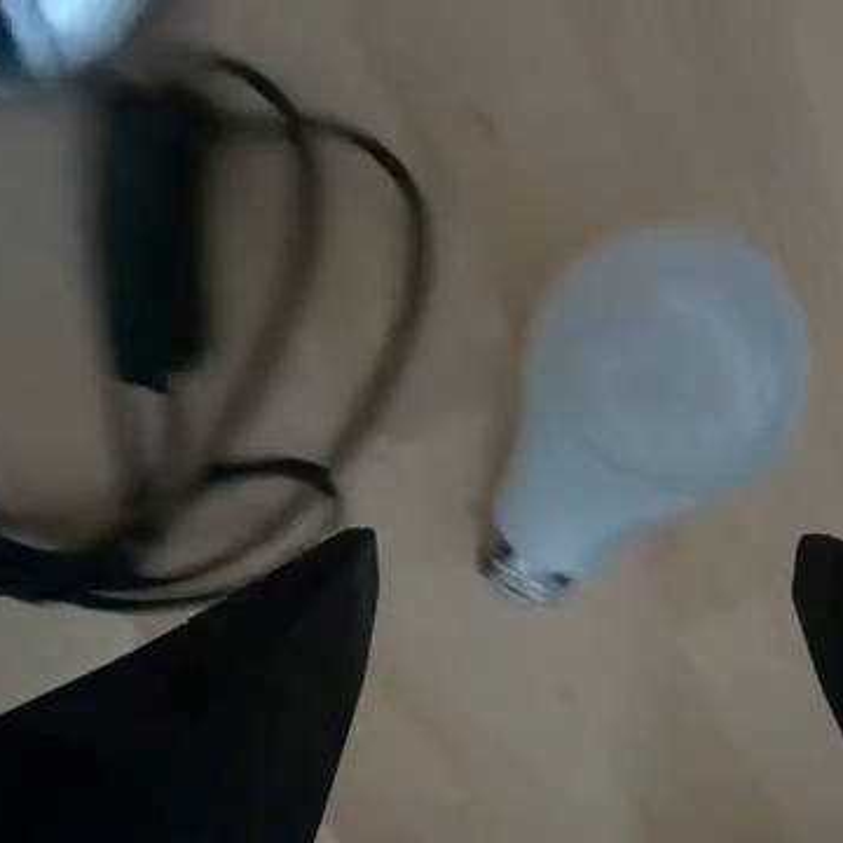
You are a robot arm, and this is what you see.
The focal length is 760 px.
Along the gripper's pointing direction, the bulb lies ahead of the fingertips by 9.2 cm.
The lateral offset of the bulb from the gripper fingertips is 2.6 cm right.
